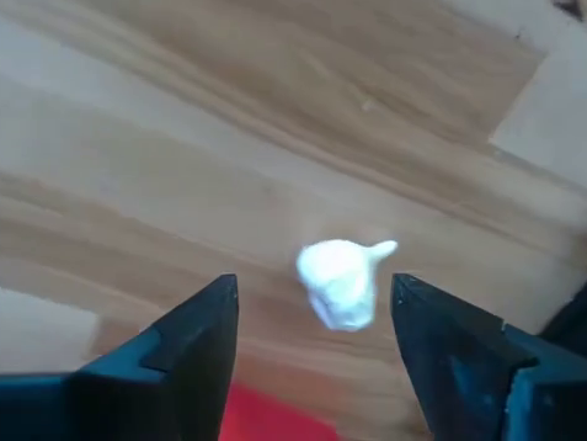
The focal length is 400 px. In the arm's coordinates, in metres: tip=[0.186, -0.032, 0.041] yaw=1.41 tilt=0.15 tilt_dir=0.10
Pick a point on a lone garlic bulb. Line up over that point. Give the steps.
Lone garlic bulb: at (341, 282)
Going straight down, the gripper lands at: (306, 205)
Gap right in the picture ~ 0.014 m
Gap up in the picture ~ -0.027 m
Picture right, in the arm's axes = (cos(yaw), sin(yaw)) = (cos(1.41), sin(1.41)) = (0.160, 0.987)
Picture up, in the arm's axes = (-sin(yaw), cos(yaw)) = (-0.987, 0.160)
Move = gap right * picture right + gap up * picture up = 0.014 * (0.160, 0.987) + (-0.027) * (-0.987, 0.160) = (0.029, 0.009) m
Target = tip + move = (0.186, -0.032) + (0.029, 0.009) = (0.215, -0.023) m
Length of the move = sqrt(0.029**2 + 0.009**2) = 0.030 m
Lined up before the move (within 0.02 m)? 0.030 >= 0.02, so no
